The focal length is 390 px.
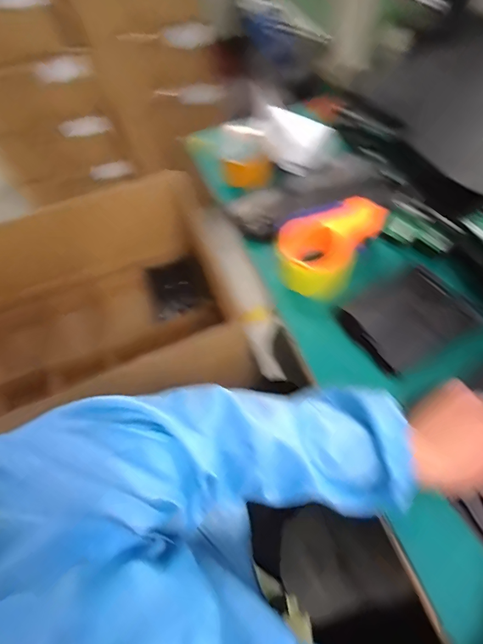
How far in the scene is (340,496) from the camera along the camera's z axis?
1.392 ft

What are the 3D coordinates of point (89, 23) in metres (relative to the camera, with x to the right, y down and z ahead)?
(-0.456, -0.904, 1.113)

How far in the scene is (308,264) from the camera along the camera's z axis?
0.557 m

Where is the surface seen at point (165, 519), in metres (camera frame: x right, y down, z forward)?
(-0.067, 0.174, 0.357)

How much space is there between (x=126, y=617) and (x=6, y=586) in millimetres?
83

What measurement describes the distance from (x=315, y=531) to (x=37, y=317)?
84.1 centimetres

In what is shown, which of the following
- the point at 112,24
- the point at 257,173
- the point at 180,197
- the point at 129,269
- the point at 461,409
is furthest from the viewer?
the point at 112,24

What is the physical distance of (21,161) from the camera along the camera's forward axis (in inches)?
55.07

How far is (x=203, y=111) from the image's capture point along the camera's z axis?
1.429m

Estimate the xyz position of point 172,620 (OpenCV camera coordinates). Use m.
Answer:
(-0.048, 0.207, 0.286)

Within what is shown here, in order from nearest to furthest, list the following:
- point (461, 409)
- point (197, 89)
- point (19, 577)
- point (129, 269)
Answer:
point (19, 577), point (461, 409), point (129, 269), point (197, 89)

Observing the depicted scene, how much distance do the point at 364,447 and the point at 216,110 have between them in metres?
1.424

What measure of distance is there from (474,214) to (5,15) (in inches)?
48.04

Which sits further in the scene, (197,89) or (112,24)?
(197,89)

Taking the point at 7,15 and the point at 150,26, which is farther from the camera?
the point at 150,26

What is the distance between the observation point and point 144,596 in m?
0.284

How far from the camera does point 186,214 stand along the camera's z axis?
2.787 ft

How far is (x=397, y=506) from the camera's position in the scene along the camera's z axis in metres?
0.388

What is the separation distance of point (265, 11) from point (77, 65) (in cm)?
58.9

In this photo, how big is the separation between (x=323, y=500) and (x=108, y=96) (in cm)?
137.1

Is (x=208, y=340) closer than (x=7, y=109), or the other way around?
(x=208, y=340)

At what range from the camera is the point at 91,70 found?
1.157 metres

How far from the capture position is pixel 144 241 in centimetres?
89.6
